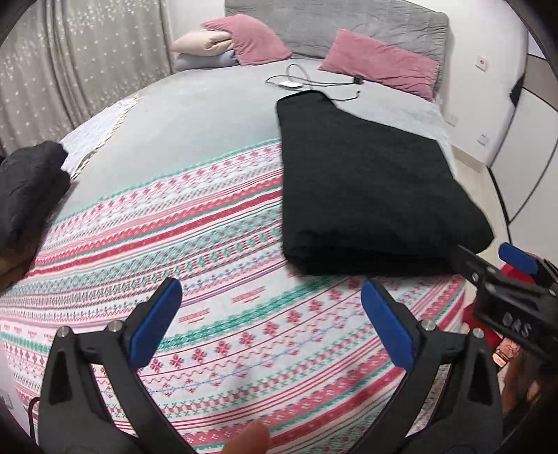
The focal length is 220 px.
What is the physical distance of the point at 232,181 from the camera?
352mm

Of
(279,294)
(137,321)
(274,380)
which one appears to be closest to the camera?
(137,321)

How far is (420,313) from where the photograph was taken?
19.6 cm

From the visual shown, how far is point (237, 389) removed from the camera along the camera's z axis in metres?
0.15

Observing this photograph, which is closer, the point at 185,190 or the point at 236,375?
the point at 236,375

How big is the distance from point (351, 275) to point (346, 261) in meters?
0.03

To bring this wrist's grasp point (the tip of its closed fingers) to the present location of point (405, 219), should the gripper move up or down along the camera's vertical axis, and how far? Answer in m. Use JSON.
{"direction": "up", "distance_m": 0.037}

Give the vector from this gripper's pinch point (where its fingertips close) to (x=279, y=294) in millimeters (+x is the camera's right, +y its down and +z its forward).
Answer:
(7, 45, 93)

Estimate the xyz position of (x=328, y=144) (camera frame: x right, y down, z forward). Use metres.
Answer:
(0.083, -0.117, 0.300)

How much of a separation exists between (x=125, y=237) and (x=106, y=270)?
6.4cm

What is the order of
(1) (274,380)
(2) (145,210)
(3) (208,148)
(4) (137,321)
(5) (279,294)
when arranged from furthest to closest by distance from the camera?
(3) (208,148) > (2) (145,210) > (5) (279,294) > (1) (274,380) > (4) (137,321)

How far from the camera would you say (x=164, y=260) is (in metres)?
0.25

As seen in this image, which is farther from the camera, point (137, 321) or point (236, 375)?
point (236, 375)

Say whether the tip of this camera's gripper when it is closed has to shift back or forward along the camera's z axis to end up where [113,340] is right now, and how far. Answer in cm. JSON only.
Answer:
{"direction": "back", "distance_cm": 8.0}

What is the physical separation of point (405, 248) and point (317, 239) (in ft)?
0.34

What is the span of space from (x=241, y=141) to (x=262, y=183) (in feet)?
0.52

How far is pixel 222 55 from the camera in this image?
103.7 cm

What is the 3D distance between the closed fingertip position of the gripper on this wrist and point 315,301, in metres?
0.11

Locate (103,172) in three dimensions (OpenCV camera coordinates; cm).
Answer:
(-43.6, -12.7, 40.6)

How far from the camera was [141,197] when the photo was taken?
0.33 meters

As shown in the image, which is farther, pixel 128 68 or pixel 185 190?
pixel 128 68

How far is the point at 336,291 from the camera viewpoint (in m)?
0.22

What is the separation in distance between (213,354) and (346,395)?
140mm

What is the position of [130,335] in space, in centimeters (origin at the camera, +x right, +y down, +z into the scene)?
(-5.2, 4.2, 5.7)

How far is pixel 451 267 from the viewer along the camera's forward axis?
0.724 feet

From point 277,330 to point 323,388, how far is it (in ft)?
0.26

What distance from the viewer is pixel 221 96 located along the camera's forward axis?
2.277 ft
